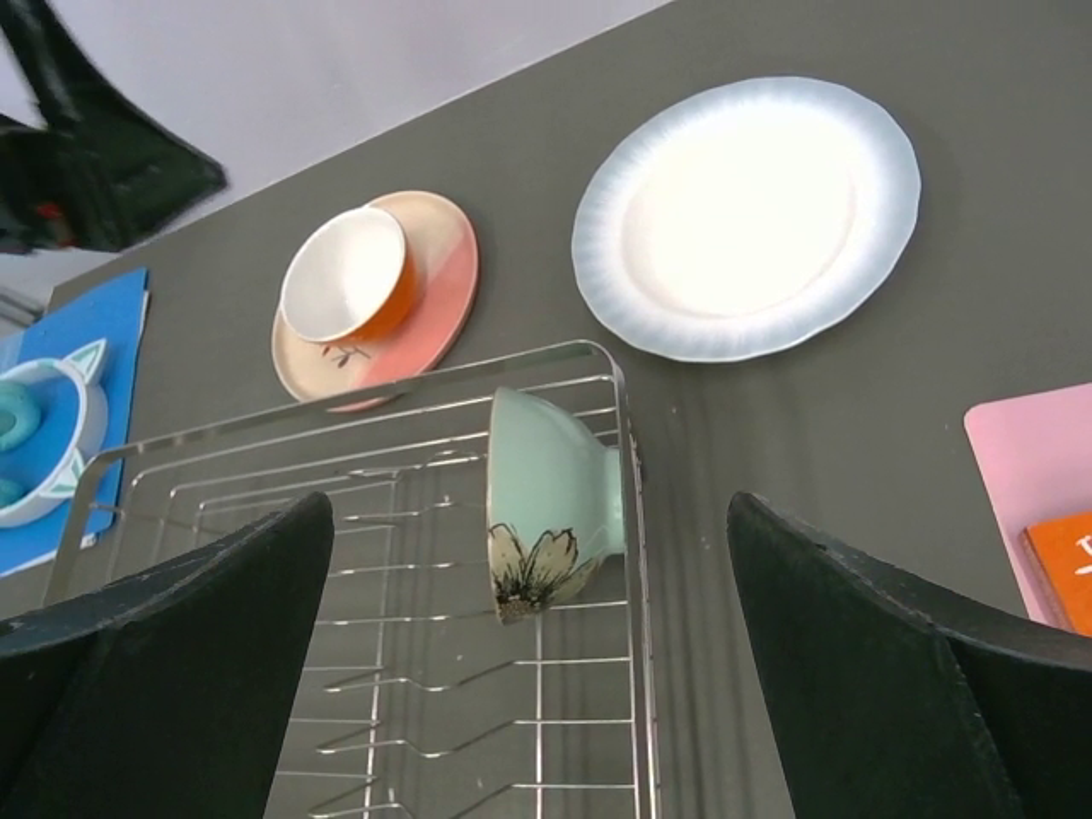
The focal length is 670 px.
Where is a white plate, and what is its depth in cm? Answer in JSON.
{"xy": [744, 220], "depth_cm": 42.9}
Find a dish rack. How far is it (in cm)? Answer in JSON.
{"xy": [437, 712], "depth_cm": 41.0}
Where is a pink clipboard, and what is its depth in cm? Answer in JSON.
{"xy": [1033, 439], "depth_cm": 33.1}
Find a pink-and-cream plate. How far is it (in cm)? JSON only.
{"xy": [313, 371], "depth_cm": 56.5}
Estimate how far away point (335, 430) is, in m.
0.536
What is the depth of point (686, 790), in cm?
33.8
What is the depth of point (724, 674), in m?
0.352
